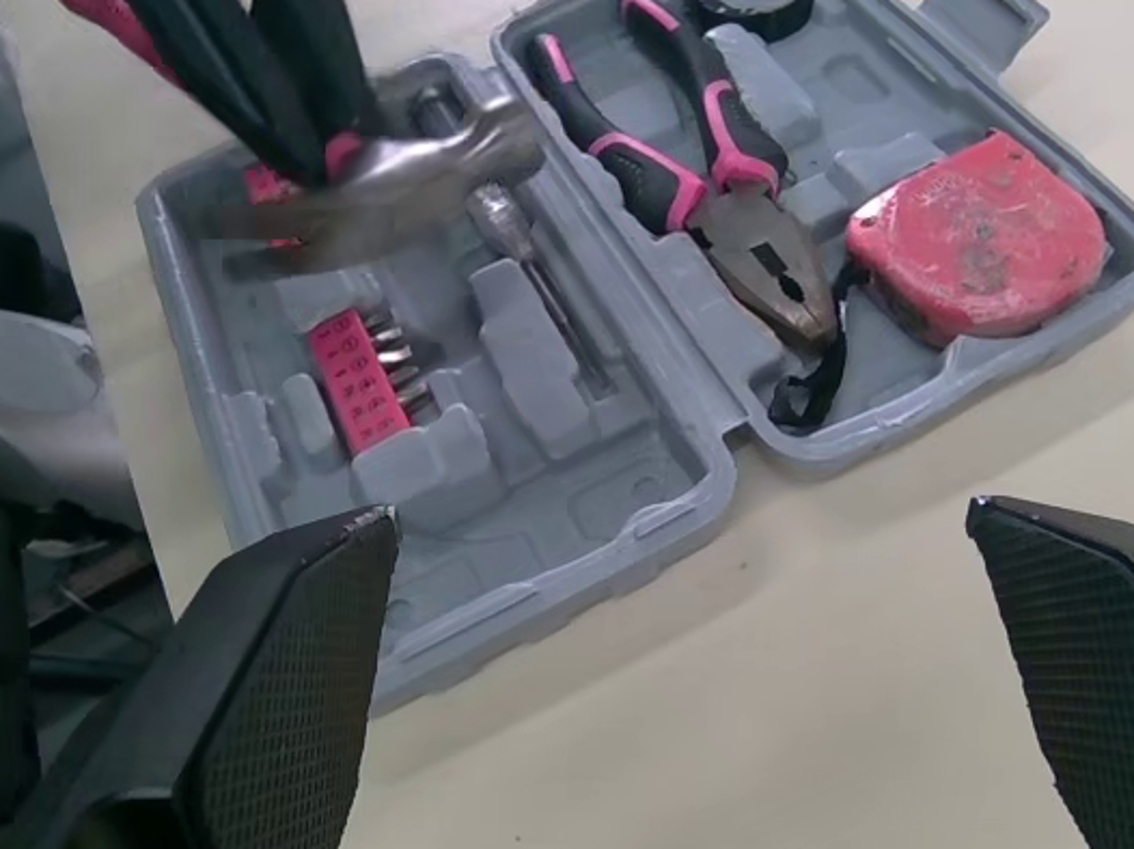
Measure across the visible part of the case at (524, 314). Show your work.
Real span ≈ 25.5 cm
Endpoints: (218, 477), (1014, 55)
Apparent span = √((1014 − 218)² + (477 − 55)²) = 901 px
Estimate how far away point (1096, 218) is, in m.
0.220
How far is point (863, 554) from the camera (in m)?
0.210
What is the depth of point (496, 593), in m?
0.197
